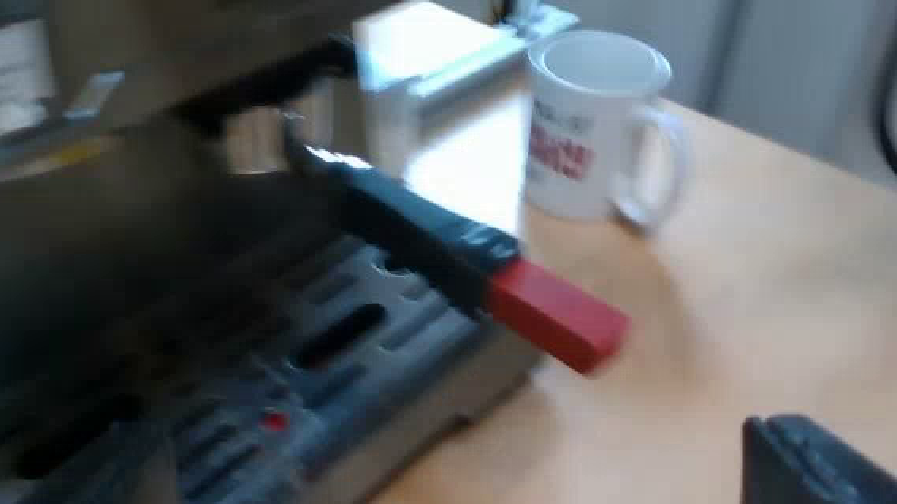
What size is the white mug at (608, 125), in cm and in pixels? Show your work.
True size ≈ 11.6 cm
Edge pixels: (606, 214), (612, 34)
Size in pixels = √((612 - 606)² + (214 - 34)²) = 180 px
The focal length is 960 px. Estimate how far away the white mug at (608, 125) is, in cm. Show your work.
Distance from the camera = focal length · true size / size in pixels = 960 · 11.6 / 180 = 61.9 cm
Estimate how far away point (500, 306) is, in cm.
32.6
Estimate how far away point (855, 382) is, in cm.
50.8
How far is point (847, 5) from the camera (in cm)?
120.0
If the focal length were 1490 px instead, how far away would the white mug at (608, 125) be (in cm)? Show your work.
Distance from the camera = focal length · true size / size in pixels = 1490 · 11.6 / 180 = 96.0 cm
